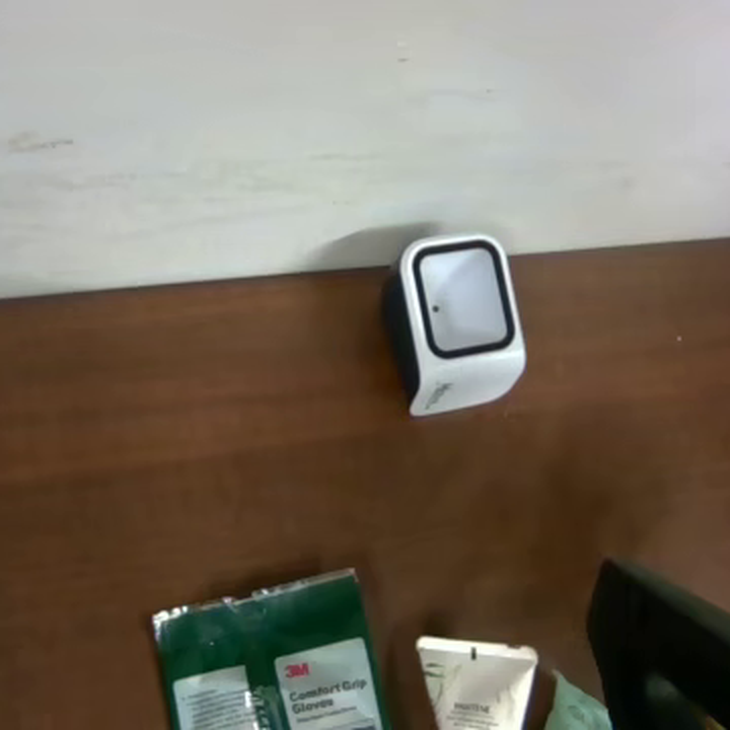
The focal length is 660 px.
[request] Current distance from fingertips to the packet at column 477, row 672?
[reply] The gap is 396 mm.
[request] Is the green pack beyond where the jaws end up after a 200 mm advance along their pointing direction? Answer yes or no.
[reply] yes
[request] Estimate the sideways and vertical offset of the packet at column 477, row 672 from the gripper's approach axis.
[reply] Move 136 mm right and 295 mm down.
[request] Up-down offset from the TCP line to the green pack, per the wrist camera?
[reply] 292 mm down in the tool frame.
